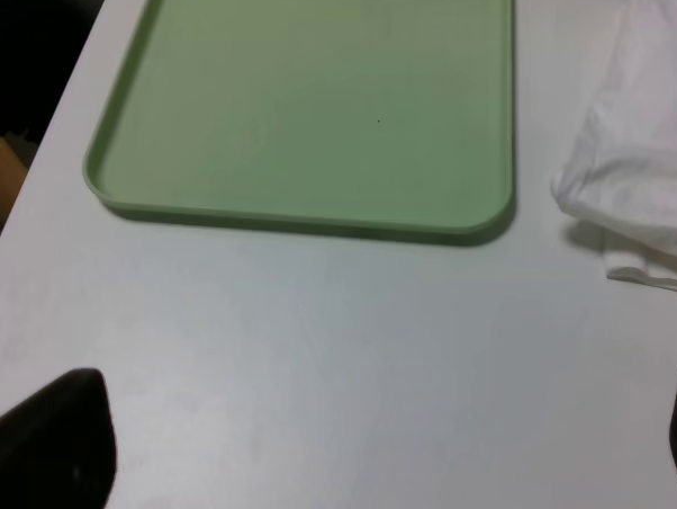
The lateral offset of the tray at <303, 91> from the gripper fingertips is 4.4 cm to the left.
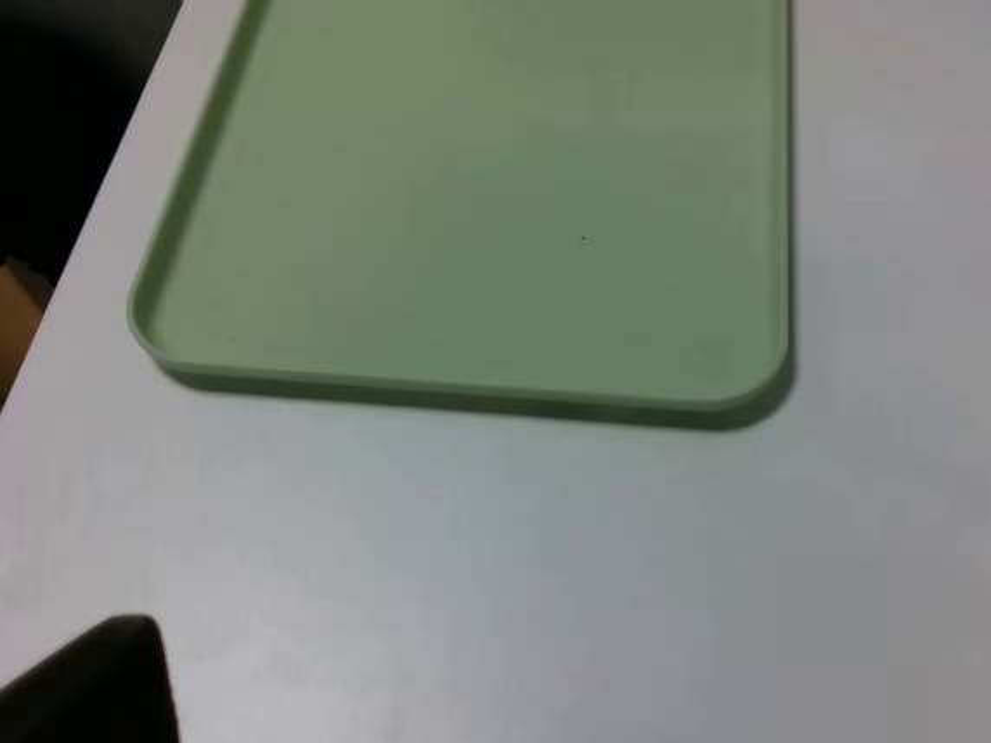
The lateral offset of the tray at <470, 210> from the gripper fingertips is 4.2 cm to the left.
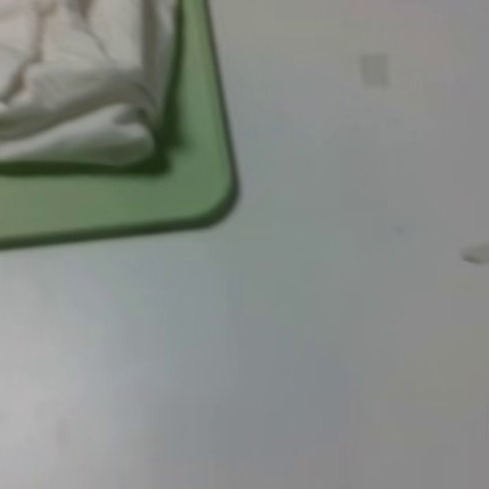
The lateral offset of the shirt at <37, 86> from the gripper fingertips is 11.4 cm to the left.
